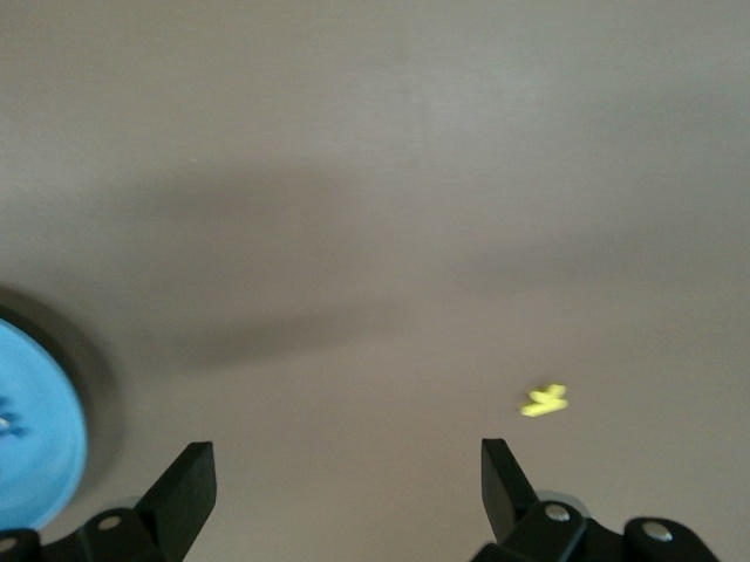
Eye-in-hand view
Q1. Looking at this photo, what's the depth of the blue plate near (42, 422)?
A1. 32.9 centimetres or so.

Q2. Estimate the left/right move needed to align the gripper with the blue plate.
A2. Looks like 23.3 centimetres left.

